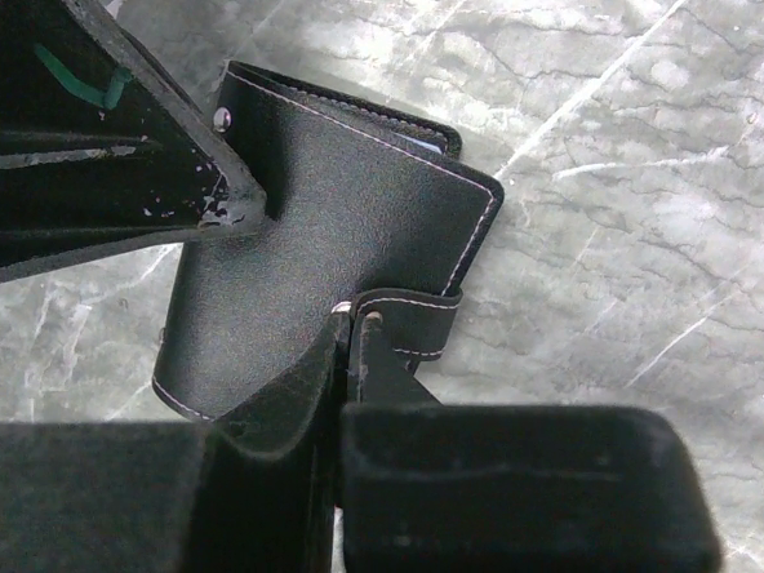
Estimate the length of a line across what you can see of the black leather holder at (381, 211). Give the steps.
Physical size ≈ 7.1 cm
Edge pixels: (219, 241), (460, 299)
Size in pixels = √((460 - 219)² + (299 - 241)²) = 248 px
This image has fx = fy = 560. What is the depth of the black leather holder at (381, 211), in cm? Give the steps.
Distance from the camera = focal length × physical size / size in pixels = 560 × 7.1 / 248 = 16.0 cm
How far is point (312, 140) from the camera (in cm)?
15.1
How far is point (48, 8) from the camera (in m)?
0.096
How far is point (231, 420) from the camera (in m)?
0.080
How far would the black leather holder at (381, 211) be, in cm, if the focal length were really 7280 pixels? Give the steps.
Distance from the camera = focal length × physical size / size in pixels = 7280 × 7.1 / 248 = 208.4 cm
